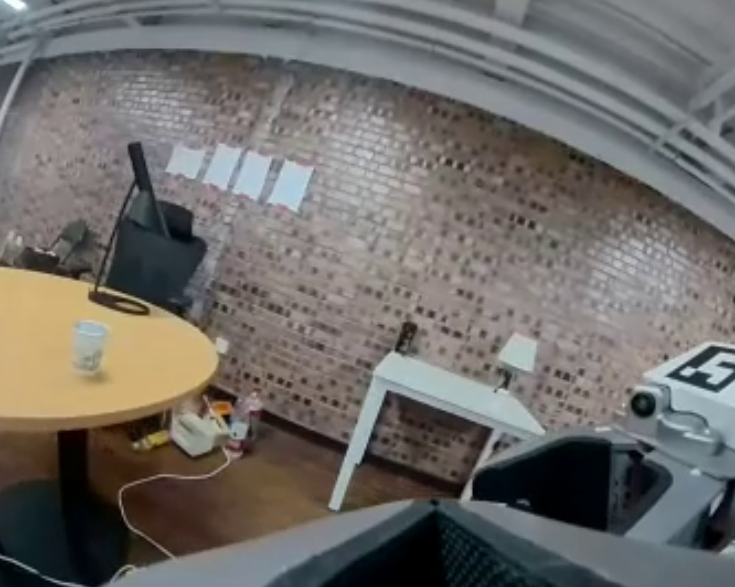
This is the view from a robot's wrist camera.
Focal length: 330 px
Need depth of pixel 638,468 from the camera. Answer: 0.13 m
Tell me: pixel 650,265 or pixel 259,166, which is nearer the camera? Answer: pixel 650,265
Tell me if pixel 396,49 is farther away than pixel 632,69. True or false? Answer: true
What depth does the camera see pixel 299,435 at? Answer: 2.01 m
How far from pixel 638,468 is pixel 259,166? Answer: 2.39 m
